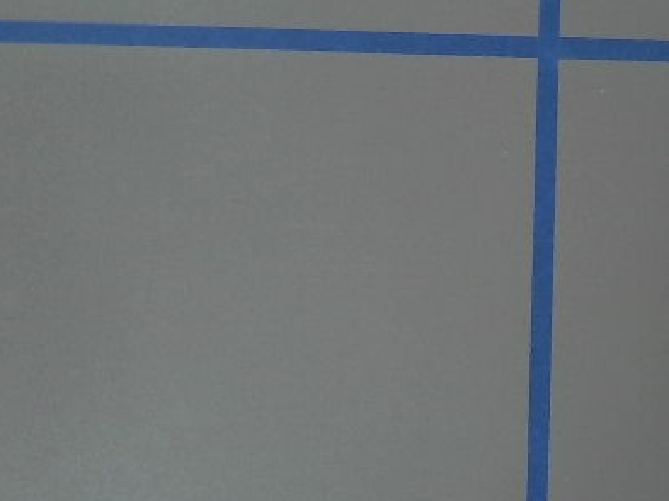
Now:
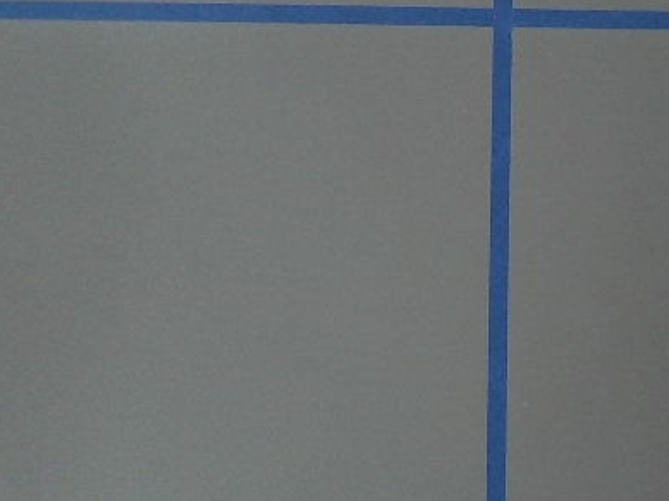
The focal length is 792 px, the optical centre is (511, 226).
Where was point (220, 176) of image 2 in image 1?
[231, 222]
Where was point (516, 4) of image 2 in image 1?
[564, 32]
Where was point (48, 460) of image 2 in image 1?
out of view
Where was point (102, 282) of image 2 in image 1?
[102, 337]
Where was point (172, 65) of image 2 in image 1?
[177, 97]
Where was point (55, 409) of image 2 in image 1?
[52, 474]
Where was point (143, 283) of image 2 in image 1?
[147, 339]
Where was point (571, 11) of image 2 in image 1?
[625, 41]
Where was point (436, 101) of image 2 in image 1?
[472, 142]
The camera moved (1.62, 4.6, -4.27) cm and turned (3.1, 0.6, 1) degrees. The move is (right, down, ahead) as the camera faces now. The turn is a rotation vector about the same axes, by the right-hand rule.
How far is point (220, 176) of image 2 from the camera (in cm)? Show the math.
In image 1: (231, 222)
Lens distortion: small
Corrected for the turn = (231, 222) rotated by (-3.1, -0.6, -1) degrees = (222, 270)
Disparity in y = 270 - 176 = 94 px
Pixels from centre = 270 - 226 = 44 px
Depth = (focal length * move down - pixels from centre * move ahead) / disparity = (792 * 4.6 - 44 * (-4.27)) / 94 = (3643.2 - (-187.88)) / 94 = 3831.08 / 94 = 40.8 cm
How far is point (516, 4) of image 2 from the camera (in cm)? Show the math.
In image 1: (564, 32)
Lens distortion: small
Corrected for the turn = (564, 32) rotated by (-3.1, -0.6, -1) degrees = (552, 76)
Disparity in y = 76 - 4 = 72 px
Pixels from centre = 76 - 226 = -150 px
Depth = (focal length * move down - pixels from centre * move ahead) / disparity = (792 * 4.6 - (-150) * (-4.27)) / 72 = (3643.2 - 640.5) / 72 = 3002.7 / 72 = 41.7 cm
